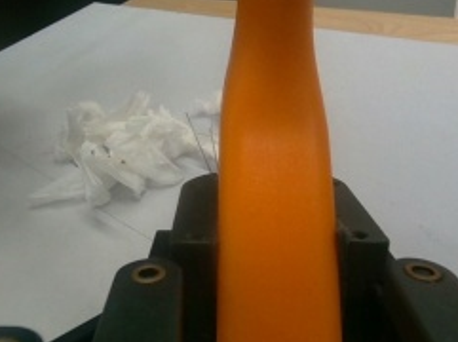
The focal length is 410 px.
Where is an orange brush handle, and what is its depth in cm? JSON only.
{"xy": [278, 274], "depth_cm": 7.3}
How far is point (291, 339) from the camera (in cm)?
6.9
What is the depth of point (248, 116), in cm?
8.5
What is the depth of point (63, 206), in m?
0.301
